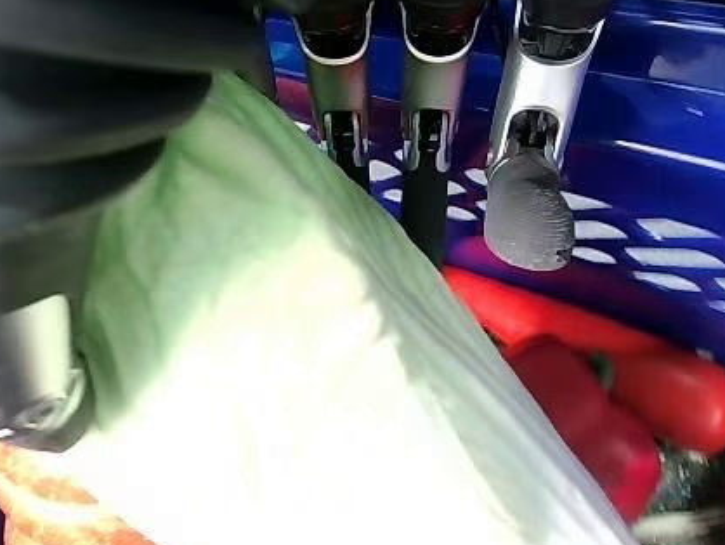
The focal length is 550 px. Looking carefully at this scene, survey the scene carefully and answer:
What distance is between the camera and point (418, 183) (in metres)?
0.15

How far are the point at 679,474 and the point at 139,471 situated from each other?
241mm

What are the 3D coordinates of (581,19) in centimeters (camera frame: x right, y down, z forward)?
(4.1, -4.7, 10.4)

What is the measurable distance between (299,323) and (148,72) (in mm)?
50

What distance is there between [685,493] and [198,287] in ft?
0.81

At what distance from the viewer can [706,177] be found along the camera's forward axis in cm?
15.6

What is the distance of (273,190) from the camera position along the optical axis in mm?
96

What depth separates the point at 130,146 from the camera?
0.06 metres

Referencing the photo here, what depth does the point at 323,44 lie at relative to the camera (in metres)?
0.12

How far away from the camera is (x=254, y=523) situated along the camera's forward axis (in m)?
0.10

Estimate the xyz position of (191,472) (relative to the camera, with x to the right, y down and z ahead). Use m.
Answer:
(-0.030, 0.035, 0.096)

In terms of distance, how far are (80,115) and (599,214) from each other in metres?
0.18

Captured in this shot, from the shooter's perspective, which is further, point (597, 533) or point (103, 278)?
point (597, 533)

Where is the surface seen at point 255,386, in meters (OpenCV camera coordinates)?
(-0.019, 0.020, 0.096)

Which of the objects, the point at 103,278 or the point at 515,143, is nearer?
the point at 103,278

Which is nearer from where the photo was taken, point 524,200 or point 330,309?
point 330,309

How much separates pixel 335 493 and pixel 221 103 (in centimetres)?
7.3

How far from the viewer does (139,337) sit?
93 mm

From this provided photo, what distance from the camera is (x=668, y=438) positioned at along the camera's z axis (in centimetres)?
24.0

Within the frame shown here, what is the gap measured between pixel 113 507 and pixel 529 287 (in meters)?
0.21

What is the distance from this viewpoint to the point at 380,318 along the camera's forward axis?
10.0 centimetres
